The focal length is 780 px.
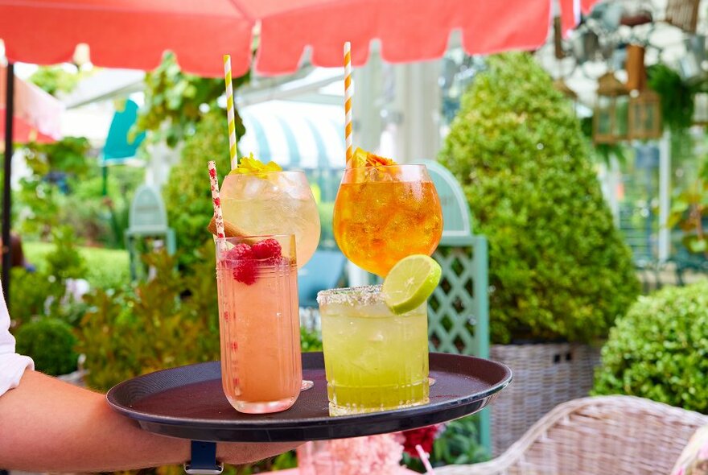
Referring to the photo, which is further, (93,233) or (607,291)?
(93,233)

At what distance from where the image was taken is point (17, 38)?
2.69m

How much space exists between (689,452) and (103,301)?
244cm

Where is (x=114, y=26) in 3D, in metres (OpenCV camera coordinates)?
(-0.86, -0.76, 2.79)

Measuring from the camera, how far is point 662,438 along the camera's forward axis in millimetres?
2037

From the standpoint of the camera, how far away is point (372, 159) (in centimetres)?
124

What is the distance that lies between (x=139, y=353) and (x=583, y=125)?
5.81 m

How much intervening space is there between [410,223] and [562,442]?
4.10 ft

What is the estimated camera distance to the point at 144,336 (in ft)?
9.89

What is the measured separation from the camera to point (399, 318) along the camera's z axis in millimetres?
1100

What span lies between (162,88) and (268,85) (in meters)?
2.28

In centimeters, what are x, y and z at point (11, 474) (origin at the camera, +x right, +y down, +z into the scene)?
(-113, 79, 257)

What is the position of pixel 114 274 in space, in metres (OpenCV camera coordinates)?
(-3.24, 0.50, 10.52)

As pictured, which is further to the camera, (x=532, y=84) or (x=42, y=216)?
(x=42, y=216)

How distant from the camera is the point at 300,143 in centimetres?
1242

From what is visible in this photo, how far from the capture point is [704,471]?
1.56 meters

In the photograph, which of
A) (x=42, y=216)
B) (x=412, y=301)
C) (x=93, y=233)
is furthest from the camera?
(x=93, y=233)

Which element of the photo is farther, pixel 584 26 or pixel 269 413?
pixel 584 26

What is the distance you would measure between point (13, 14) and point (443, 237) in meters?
2.05

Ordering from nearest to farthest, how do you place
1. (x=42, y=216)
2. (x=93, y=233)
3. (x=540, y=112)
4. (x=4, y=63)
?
(x=540, y=112) < (x=4, y=63) < (x=42, y=216) < (x=93, y=233)

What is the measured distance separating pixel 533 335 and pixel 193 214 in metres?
2.99

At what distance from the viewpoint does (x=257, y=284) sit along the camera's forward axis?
1.08 metres

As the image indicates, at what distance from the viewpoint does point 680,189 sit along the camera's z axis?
983 centimetres
